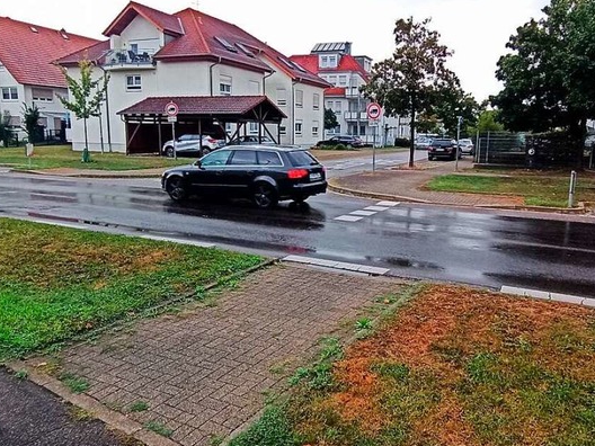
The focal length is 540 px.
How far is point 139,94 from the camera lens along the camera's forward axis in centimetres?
3785

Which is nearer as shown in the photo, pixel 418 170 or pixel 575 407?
pixel 575 407

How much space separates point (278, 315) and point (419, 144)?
6299cm

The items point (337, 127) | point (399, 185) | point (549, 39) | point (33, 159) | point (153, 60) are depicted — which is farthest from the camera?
point (337, 127)

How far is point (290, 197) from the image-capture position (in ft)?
45.0

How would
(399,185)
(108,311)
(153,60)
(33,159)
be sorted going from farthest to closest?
(153,60) → (33,159) → (399,185) → (108,311)

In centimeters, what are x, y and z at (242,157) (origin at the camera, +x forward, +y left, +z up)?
(1414, 144, 174)

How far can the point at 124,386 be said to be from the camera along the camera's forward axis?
13.1ft

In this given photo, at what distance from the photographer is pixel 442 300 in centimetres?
599

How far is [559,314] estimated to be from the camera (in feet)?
18.1

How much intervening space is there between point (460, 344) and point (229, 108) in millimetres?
27577

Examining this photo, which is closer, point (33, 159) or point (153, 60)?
point (33, 159)

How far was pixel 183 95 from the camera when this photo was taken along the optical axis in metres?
36.5

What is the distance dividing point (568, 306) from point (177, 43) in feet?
118

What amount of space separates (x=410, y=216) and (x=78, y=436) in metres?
10.6

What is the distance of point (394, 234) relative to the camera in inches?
416

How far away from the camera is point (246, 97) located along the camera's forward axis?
31.6 meters

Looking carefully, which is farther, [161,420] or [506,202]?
[506,202]

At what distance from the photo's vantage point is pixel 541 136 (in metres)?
27.6

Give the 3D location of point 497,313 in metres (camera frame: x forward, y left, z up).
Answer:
(5.53, -2.06, -0.93)

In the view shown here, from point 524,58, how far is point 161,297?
970 inches

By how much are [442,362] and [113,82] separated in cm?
3862

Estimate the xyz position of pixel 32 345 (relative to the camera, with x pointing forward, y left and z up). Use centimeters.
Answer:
(462, 229, -105)
